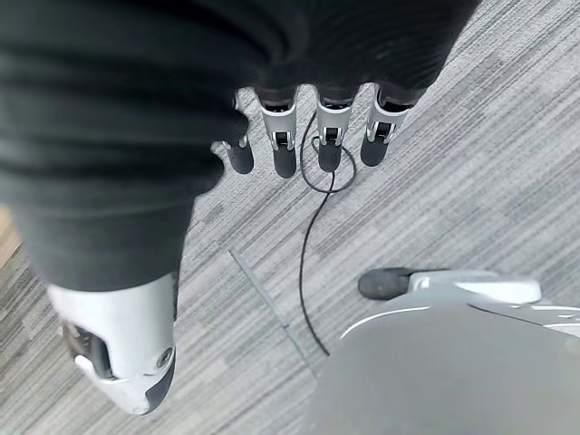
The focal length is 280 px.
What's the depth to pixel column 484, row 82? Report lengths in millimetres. 540 millimeters
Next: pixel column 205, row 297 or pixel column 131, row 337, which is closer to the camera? pixel column 131, row 337
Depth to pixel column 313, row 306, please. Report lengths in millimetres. 617 millimeters
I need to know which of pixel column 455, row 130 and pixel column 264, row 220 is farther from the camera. pixel column 264, row 220
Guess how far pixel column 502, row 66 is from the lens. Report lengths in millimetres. 532 millimeters
